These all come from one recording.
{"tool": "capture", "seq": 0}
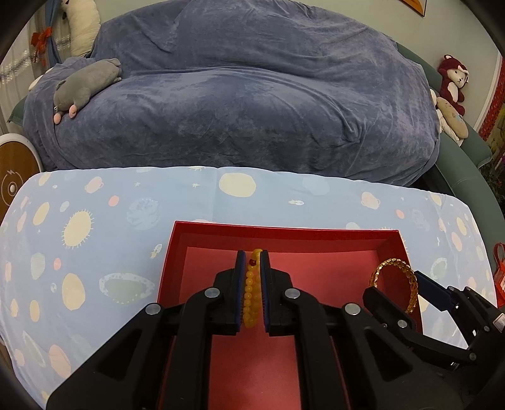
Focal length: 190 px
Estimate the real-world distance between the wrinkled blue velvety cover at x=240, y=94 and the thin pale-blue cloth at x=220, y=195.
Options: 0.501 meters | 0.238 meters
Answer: 0.501 meters
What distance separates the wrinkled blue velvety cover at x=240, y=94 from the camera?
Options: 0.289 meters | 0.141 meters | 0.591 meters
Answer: 0.591 meters
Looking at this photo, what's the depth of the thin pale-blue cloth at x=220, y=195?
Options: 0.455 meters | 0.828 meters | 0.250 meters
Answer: 0.250 meters
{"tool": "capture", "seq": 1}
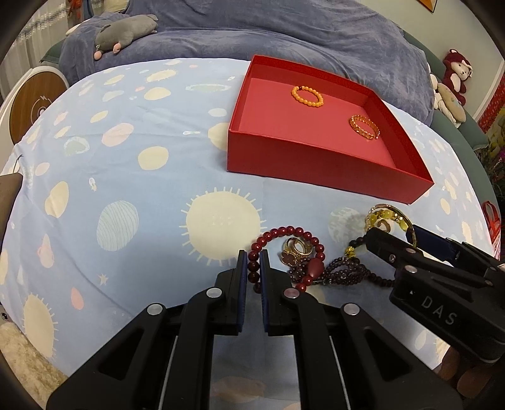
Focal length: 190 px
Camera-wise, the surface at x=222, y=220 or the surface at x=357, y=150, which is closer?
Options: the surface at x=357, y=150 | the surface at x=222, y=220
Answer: the surface at x=222, y=220
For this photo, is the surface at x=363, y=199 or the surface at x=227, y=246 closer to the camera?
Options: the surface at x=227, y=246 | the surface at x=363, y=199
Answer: the surface at x=227, y=246
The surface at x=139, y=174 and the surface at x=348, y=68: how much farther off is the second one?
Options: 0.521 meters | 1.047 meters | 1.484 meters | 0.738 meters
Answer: 0.521 meters
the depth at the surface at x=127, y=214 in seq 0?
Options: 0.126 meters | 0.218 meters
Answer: 0.218 meters
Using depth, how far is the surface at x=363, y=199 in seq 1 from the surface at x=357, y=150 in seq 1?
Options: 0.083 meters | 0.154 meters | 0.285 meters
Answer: 0.083 meters
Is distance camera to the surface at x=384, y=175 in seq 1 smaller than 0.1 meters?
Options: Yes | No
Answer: No
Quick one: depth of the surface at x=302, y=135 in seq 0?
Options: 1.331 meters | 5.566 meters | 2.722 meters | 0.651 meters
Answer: 0.651 meters
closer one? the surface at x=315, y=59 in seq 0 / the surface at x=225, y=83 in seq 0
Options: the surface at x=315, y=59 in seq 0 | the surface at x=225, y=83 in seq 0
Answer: the surface at x=225, y=83 in seq 0
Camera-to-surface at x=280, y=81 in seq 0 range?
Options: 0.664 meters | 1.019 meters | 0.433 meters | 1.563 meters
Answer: 0.664 meters
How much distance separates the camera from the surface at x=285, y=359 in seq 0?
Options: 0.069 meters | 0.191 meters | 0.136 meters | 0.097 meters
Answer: 0.136 meters
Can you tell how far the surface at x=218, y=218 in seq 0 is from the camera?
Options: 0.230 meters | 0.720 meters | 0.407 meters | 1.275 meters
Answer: 0.230 meters
